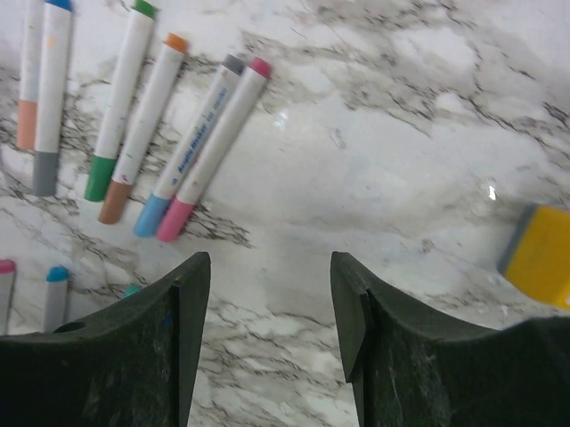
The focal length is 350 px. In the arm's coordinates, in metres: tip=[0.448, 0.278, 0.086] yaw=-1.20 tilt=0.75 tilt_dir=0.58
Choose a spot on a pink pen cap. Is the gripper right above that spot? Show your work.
Pink pen cap: pixel (179, 213)
Spot straight below the gripper: (294, 229)
Gap right in the image: about -0.069 m
Gap up in the image: about 0.010 m
Image right, in the arm's axes = (cos(yaw), sin(yaw)) = (cos(-1.20), sin(-1.20)) = (0.362, -0.932)
Image up, in the arm's axes = (-sin(yaw), cos(yaw)) = (0.932, 0.362)
Move = gap right * image right + gap up * image up = -0.069 * (0.362, -0.932) + 0.010 * (0.932, 0.362) = (-0.016, 0.068) m
New position = tip + move = (0.448, 0.278) + (-0.016, 0.068) = (0.432, 0.346) m
Length of the move = sqrt((-0.016)^2 + 0.068^2) = 0.070 m
Lined up (within 0.02 m)? 0.070 >= 0.02, so no
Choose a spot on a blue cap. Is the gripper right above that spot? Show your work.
Blue cap: pixel (155, 209)
Spot straight below the gripper: (294, 229)
Gap right in the image: about -0.086 m
Gap up in the image: about 0.012 m
Image right, in the arm's axes = (cos(yaw), sin(yaw)) = (cos(-1.20), sin(-1.20)) = (0.362, -0.932)
Image up, in the arm's axes = (-sin(yaw), cos(yaw)) = (0.932, 0.362)
Move = gap right * image right + gap up * image up = -0.086 * (0.362, -0.932) + 0.012 * (0.932, 0.362) = (-0.020, 0.084) m
New position = tip + move = (0.448, 0.278) + (-0.020, 0.084) = (0.428, 0.362) m
Length of the move = sqrt((-0.020)^2 + 0.084^2) = 0.086 m
Lined up (within 0.02 m)? 0.086 >= 0.02, so no
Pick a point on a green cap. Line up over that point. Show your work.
Green cap: pixel (101, 166)
Spot straight below the gripper: (294, 229)
Gap right in the image: about -0.118 m
Gap up in the image: about 0.038 m
Image right, in the arm's axes = (cos(yaw), sin(yaw)) = (cos(-1.20), sin(-1.20)) = (0.362, -0.932)
Image up, in the arm's axes = (-sin(yaw), cos(yaw)) = (0.932, 0.362)
Move = gap right * image right + gap up * image up = -0.118 * (0.362, -0.932) + 0.038 * (0.932, 0.362) = (-0.007, 0.124) m
New position = tip + move = (0.448, 0.278) + (-0.007, 0.124) = (0.441, 0.402) m
Length of the move = sqrt((-0.007)^2 + 0.124^2) = 0.124 m
Lined up to begin with (within 0.02 m)? 0.124 >= 0.02, so no
